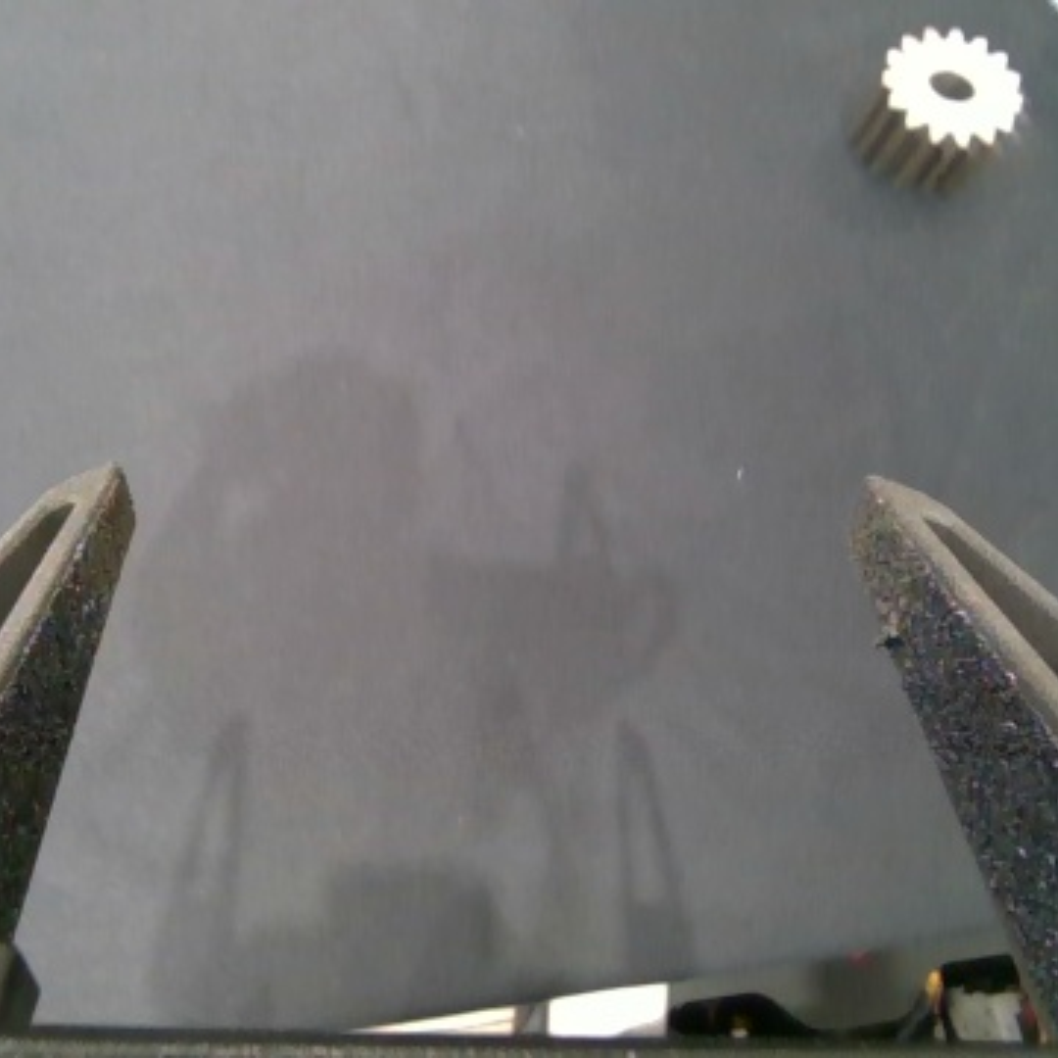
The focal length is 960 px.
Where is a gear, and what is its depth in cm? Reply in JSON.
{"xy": [944, 116], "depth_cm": 28.4}
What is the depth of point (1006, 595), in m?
0.103
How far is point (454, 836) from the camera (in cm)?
23.9
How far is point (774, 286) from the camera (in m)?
0.292
